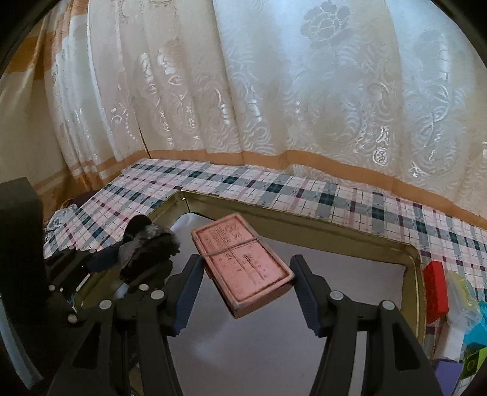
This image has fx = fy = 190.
[request] Can you tell whether the flat pink box is broader than 1.7cm? Write 1 for yes and 0 for no.
[reply] 1
[request] How far does the patterned cream curtain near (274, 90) lie from the point of view of this shot? Measure in centimeters. Round it. Tell me briefly.
[reply] 25cm.
[request] Can you tell how far the gold metal tin is from the camera? Measure in centimeters. Round it. Tell me briefly.
[reply] 18cm from the camera.
